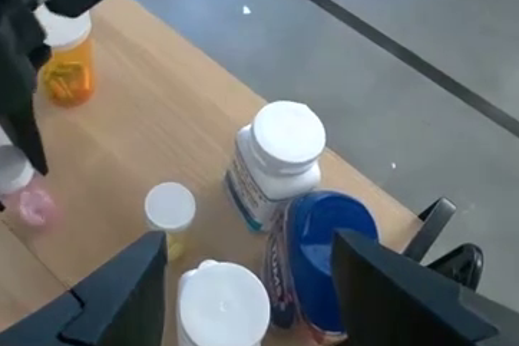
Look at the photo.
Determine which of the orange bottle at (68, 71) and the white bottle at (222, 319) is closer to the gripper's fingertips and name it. white bottle
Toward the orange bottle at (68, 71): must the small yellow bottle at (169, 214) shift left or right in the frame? left
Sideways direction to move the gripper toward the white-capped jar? right
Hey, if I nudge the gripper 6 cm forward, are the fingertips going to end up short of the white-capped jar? Yes
